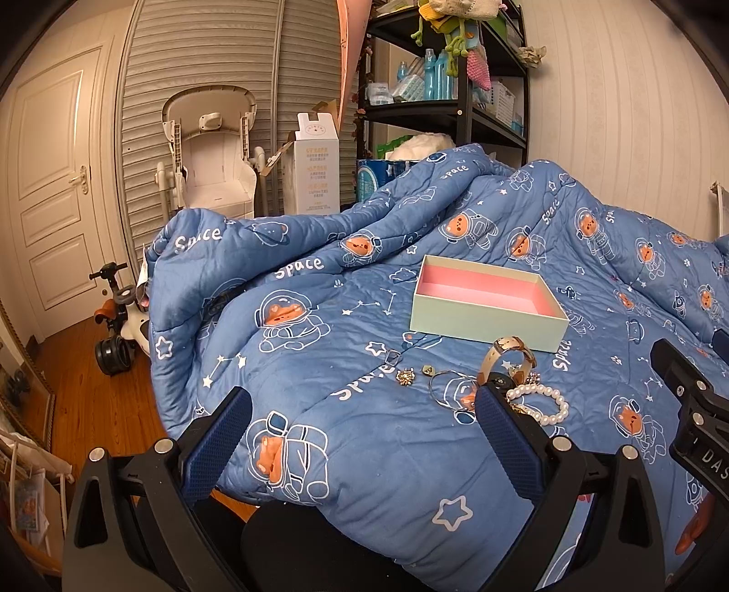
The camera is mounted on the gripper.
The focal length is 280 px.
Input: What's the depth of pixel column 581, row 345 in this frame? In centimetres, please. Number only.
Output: 30.1
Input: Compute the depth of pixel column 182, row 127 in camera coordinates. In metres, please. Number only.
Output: 0.875
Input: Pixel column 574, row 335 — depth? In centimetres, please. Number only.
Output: 32.1
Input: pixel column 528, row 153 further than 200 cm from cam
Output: no
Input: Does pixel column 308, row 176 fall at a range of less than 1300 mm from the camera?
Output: yes
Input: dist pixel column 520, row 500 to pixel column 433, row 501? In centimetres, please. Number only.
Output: 6.4
